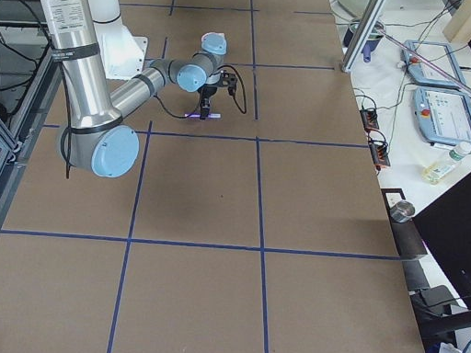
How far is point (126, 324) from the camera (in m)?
0.892
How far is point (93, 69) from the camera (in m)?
0.675
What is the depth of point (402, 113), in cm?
144.4
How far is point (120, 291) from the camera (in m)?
0.939
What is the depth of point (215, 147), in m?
1.219
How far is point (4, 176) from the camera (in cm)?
210.2
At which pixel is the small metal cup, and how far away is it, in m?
(402, 211), 1.087 m
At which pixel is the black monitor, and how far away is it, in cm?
(453, 229), 85.8 cm
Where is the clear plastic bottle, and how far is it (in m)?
(435, 172), 1.208 m
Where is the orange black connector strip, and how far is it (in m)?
(380, 151), 1.280 m
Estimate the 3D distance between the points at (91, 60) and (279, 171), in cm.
74.4
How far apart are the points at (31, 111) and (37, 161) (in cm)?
135.5
